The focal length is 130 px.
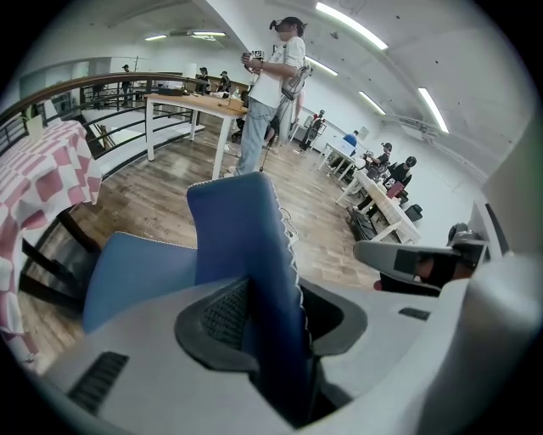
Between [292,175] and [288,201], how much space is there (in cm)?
88.5

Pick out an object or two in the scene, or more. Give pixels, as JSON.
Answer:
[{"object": "backrest", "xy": [242, 229]}]

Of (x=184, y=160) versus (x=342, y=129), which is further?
(x=342, y=129)

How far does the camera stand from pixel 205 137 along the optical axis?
204.7 cm

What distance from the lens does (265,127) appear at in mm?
1050

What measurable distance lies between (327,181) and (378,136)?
496.6 centimetres

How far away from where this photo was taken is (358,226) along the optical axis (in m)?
1.696

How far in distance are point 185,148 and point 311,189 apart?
2.195 m

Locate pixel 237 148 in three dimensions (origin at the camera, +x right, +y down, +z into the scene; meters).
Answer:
(-0.598, -1.242, 2.189)

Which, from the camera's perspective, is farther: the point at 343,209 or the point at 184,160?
the point at 343,209

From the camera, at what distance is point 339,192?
2930mm

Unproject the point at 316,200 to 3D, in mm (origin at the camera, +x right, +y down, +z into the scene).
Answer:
(750, -232, 2024)

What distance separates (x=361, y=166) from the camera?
3612 mm

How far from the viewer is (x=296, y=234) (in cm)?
132.3

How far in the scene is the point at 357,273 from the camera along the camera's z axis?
1303 mm

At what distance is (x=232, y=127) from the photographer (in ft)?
9.207

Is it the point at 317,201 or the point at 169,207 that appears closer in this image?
the point at 169,207

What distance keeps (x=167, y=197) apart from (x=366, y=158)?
5283mm
